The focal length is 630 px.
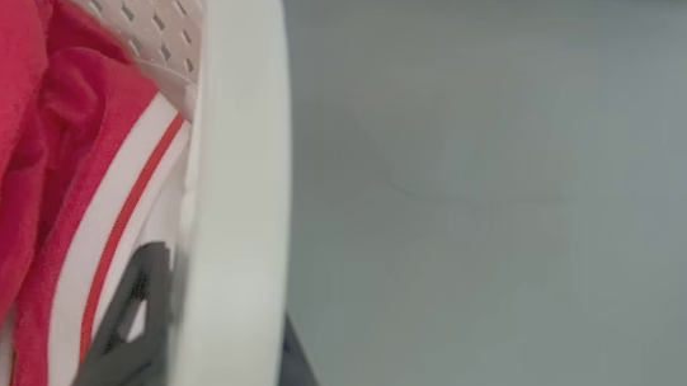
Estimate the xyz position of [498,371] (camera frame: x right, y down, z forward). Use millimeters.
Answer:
(47, 56, 220)

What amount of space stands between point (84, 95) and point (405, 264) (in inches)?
4.80

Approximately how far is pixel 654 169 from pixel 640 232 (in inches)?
0.84

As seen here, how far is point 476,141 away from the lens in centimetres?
23.1

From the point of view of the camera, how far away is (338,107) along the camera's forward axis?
0.757 feet

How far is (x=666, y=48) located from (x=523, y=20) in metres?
0.045

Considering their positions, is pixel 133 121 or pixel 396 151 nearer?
pixel 133 121

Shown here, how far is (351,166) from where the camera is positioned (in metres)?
0.228

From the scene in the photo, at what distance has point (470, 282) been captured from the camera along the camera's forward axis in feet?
0.736

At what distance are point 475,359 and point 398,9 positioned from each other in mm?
124

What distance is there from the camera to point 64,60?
15.6cm

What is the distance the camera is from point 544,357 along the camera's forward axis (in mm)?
221

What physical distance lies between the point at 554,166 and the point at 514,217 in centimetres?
2.1

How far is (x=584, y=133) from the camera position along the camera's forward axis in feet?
0.759

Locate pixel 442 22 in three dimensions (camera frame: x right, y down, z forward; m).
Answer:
(0.035, -0.062, 0.237)

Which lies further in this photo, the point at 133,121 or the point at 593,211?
the point at 593,211

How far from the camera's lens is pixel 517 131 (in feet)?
0.760

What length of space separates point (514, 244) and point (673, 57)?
0.268 ft

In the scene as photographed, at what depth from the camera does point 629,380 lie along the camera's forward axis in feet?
0.721

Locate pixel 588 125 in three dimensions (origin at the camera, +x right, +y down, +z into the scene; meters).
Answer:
(0.079, -0.023, 0.232)

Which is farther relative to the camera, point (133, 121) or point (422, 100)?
point (422, 100)
